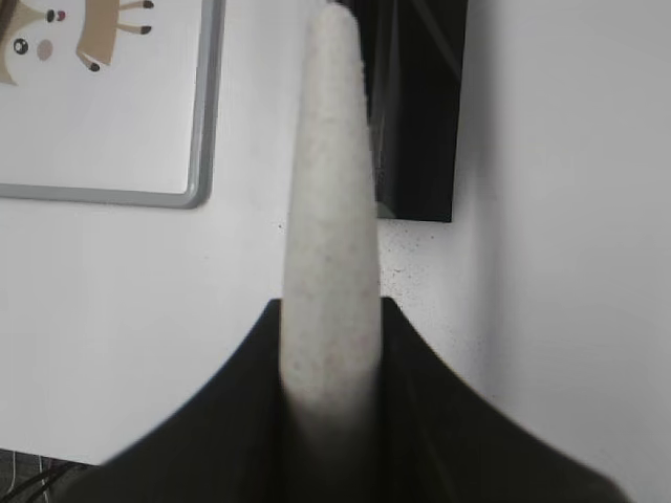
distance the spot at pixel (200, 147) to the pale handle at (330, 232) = 8.9 in
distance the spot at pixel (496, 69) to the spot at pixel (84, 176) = 9.6 in
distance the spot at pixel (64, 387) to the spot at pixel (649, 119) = 14.2 in
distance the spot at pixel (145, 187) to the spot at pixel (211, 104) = 2.4 in
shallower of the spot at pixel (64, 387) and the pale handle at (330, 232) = the pale handle at (330, 232)
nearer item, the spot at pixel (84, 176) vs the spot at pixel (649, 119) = the spot at pixel (649, 119)
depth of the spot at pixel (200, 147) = 11.7 in
